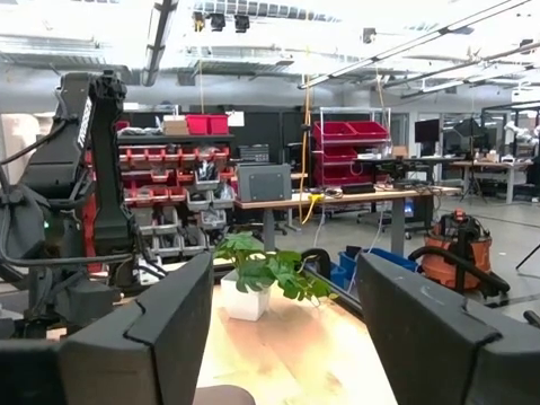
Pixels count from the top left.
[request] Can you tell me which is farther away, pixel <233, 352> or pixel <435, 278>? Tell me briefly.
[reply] Pixel <435, 278> is further away.
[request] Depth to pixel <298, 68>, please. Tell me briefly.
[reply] Close to 5.02 m.
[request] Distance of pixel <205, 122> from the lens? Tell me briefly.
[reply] 2.29 m, roughly.
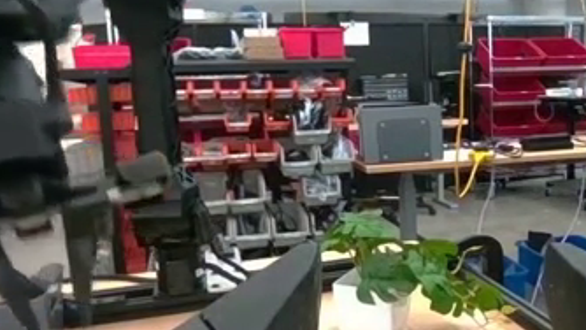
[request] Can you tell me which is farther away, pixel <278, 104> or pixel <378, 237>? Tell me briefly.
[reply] Pixel <278, 104> is further away.
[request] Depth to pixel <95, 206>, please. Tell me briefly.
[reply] Close to 0.39 m.
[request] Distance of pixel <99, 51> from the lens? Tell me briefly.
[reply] 2.55 m, roughly.
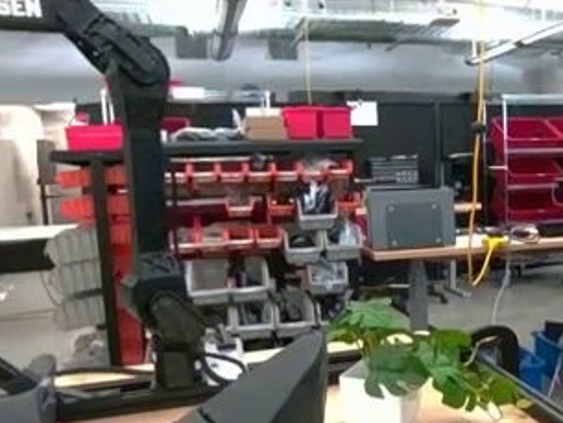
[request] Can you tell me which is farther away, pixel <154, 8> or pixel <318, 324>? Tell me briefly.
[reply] Pixel <154, 8> is further away.
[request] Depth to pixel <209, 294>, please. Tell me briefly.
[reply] Close to 2.33 m.
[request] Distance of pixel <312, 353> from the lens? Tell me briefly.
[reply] 0.09 m, roughly.
